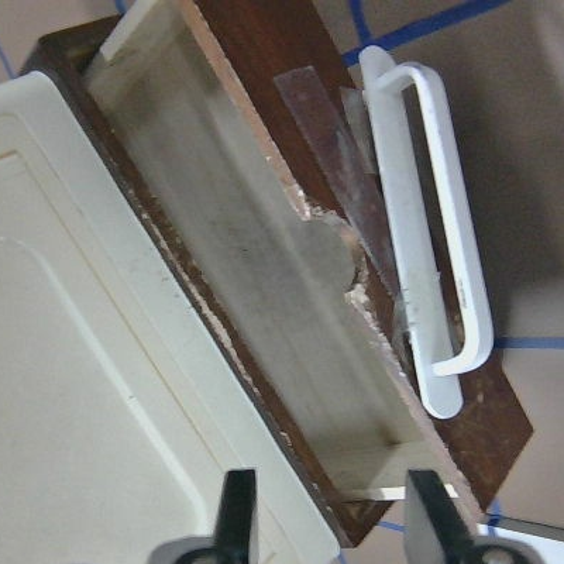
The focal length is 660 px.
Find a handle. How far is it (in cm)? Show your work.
Location: (388, 78)
Edge pixels: (402, 64), (458, 373)
Size in the image = √((458 − 402)² + (373 − 64)²) = 314 px
Real size ≈ 16.0 cm
Distance from the camera = focal length × real size ÷ size in the image = 660 × 16.0 ÷ 314 = 33.6 cm
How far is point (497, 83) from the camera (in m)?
0.408
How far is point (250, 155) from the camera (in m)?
0.363
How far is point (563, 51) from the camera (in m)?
0.374
